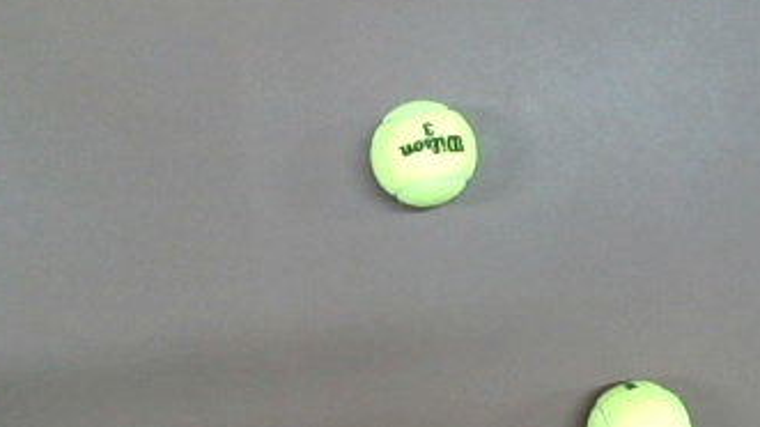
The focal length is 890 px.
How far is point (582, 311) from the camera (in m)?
0.624
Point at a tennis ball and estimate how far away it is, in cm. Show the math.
Pixel: (425, 150)
Edges: (386, 116), (460, 191)
Apparent size = √((460 − 386)² + (191 − 116)²) = 105 px
True size ≈ 6.7 cm
Distance = focal length × true size ÷ apparent size = 890 × 6.7 ÷ 105 = 56.8 cm
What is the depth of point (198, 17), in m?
0.606
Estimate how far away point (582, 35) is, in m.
0.609
